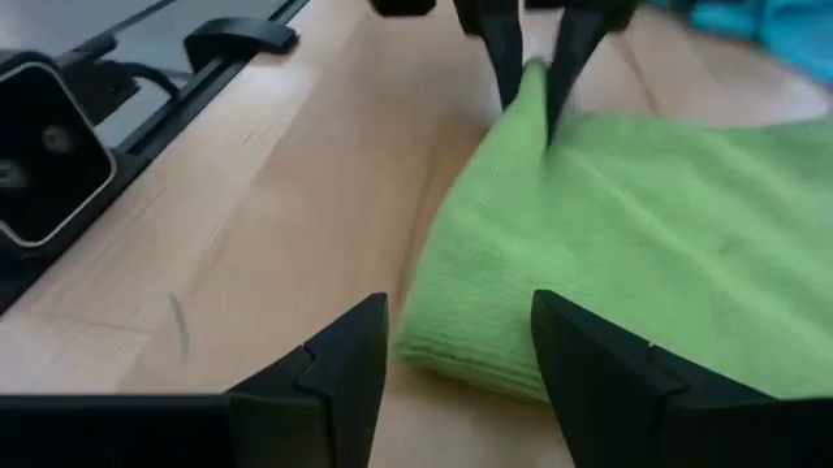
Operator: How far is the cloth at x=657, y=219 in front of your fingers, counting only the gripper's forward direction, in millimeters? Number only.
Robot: 53
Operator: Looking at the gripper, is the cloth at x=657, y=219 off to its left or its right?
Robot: right
